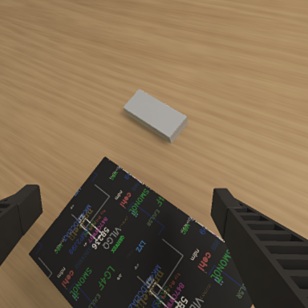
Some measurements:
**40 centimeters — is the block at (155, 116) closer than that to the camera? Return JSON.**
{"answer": true}

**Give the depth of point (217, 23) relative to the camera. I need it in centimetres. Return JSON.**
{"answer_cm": 30.3}

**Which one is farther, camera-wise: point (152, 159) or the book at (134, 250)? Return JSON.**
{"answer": "point (152, 159)"}

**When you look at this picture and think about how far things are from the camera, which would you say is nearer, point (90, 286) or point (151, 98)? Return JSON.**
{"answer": "point (90, 286)"}

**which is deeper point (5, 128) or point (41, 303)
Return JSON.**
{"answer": "point (5, 128)"}

